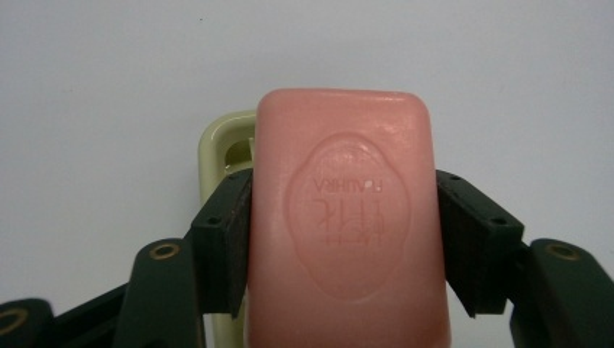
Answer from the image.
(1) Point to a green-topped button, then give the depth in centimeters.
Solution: Not visible
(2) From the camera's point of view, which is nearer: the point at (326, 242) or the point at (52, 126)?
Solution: The point at (326, 242)
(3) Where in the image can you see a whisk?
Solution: Not in view
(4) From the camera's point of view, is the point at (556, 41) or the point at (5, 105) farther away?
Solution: The point at (556, 41)
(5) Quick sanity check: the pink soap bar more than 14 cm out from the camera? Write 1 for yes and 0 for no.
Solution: 0
